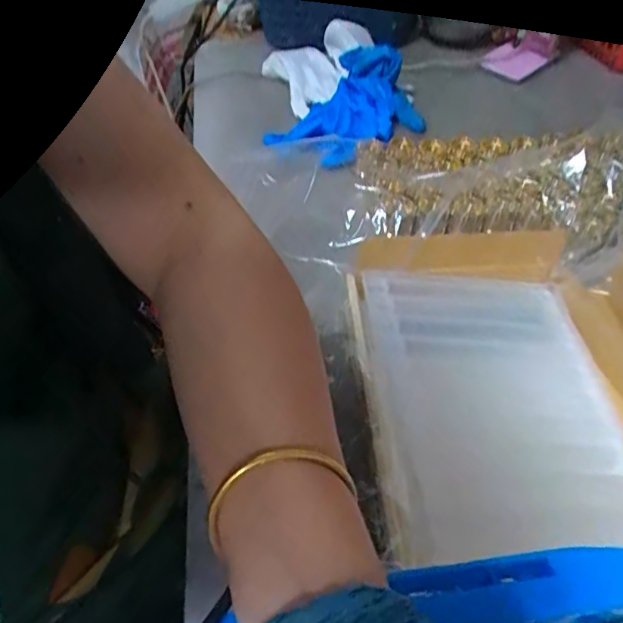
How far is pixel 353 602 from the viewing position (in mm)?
187

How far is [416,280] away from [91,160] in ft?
0.810

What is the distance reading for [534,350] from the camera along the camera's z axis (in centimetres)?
39.2

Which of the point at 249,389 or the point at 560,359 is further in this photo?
the point at 560,359

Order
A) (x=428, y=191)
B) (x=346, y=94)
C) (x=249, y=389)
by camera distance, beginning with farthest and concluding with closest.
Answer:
(x=346, y=94) > (x=428, y=191) > (x=249, y=389)

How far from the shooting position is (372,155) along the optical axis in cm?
55.8

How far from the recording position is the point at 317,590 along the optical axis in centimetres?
19.3

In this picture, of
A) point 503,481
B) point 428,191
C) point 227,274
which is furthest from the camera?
point 428,191

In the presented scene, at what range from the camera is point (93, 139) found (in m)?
0.257

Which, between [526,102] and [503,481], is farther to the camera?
[526,102]

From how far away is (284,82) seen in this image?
65.6cm

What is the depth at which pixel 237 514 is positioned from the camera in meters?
0.223

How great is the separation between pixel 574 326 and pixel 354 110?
337mm

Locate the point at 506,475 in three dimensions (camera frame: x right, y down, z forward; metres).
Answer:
(0.110, 0.093, 0.314)

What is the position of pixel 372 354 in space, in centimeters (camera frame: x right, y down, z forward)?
(4.2, 2.9, 38.2)

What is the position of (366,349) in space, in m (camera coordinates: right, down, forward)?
(0.038, 0.026, 0.382)

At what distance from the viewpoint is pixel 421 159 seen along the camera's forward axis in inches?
21.39

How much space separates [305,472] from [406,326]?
7.29 inches

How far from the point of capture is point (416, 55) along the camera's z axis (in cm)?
78.8

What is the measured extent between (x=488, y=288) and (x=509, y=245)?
1.41 inches

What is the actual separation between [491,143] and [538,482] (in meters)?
0.366

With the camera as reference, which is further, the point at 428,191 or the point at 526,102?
the point at 526,102
